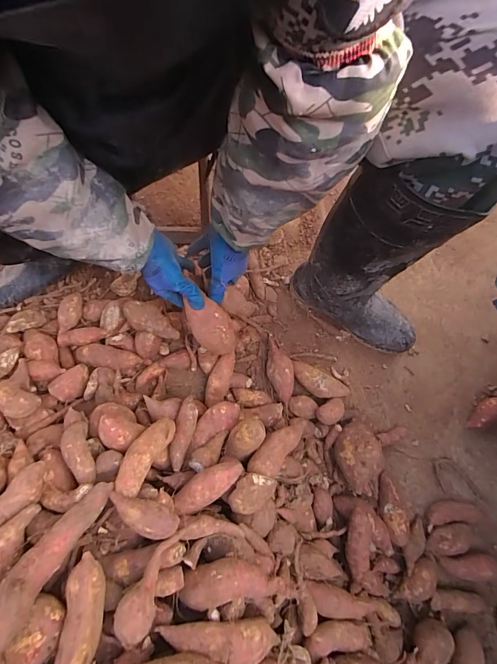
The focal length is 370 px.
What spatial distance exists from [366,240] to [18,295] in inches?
23.75

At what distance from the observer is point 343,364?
70.9cm

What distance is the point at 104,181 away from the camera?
16.86 inches

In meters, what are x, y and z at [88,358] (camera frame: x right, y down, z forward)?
(-0.274, 0.046, 0.628)

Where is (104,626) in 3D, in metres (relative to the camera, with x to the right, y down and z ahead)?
(-0.152, 0.310, 0.380)

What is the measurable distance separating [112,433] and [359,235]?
1.368ft

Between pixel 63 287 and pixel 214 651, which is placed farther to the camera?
pixel 63 287

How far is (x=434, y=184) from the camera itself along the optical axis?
37.0cm

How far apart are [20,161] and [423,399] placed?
71.7cm

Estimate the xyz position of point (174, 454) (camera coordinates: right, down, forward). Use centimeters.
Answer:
(-10.6, 17.5, 52.0)

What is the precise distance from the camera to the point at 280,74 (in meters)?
0.278

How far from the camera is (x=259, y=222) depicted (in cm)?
45.8

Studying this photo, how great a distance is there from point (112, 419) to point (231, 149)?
1.218ft

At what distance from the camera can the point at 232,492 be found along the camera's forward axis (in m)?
0.476

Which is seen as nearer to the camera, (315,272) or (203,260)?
(315,272)

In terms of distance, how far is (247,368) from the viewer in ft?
2.271

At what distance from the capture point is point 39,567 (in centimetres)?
37.2

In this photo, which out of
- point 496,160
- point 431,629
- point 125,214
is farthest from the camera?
point 431,629

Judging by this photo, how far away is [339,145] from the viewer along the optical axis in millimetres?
322

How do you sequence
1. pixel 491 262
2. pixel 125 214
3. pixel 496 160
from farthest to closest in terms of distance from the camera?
pixel 491 262, pixel 125 214, pixel 496 160

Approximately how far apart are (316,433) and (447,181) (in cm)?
44.2

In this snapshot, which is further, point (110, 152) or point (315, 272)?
point (315, 272)

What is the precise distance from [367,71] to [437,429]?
0.625 metres
